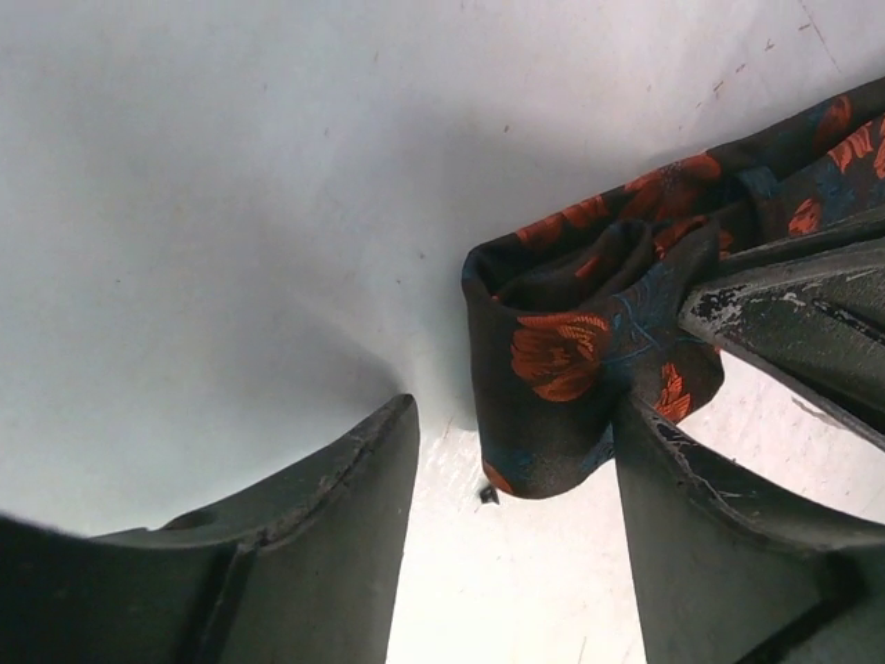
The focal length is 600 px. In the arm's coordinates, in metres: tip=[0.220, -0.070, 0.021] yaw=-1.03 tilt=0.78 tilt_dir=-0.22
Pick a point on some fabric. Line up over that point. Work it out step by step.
Fabric: at (575, 284)
Going straight down, the gripper lands at: (507, 404)
Error right in the image: about 0.016 m
Error up in the image: about 0.030 m
Image right, in the arm's axes = (cos(yaw), sin(yaw)) = (cos(-1.03), sin(-1.03)) = (0.515, -0.857)
Image up, in the arm's axes = (-sin(yaw), cos(yaw)) = (0.857, 0.515)
Move = error right * image right + error up * image up = 0.016 * (0.515, -0.857) + 0.030 * (0.857, 0.515) = (0.034, 0.002) m
Target = tip + move = (0.220, -0.070) + (0.034, 0.002) = (0.254, -0.068) m
Distance to move = sqrt(0.034^2 + 0.002^2) = 0.034 m
Already lined up (within 0.02 m)? 0.034 >= 0.02, so no
